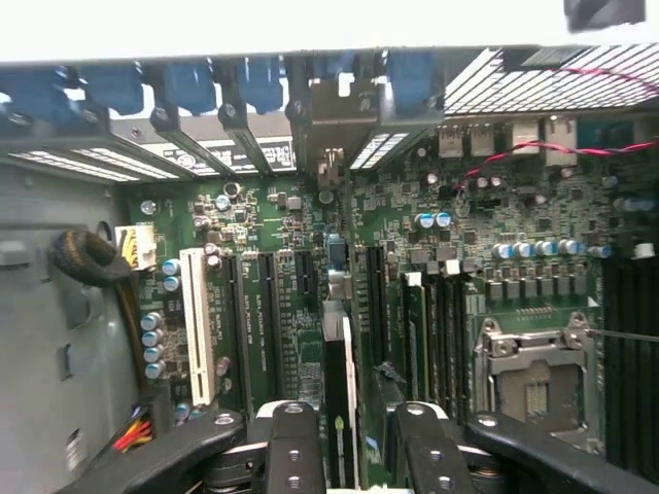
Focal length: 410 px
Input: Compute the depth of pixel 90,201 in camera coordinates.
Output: 7.8 in, roughly.
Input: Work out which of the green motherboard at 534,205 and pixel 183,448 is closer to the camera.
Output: Pixel 183,448 is in front.
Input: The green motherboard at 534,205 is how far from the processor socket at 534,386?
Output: approx 4.3 in
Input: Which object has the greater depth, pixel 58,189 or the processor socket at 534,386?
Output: The processor socket at 534,386 is farther.
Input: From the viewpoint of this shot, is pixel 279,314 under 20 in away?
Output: yep
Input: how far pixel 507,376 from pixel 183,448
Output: It's about 8.3 in.
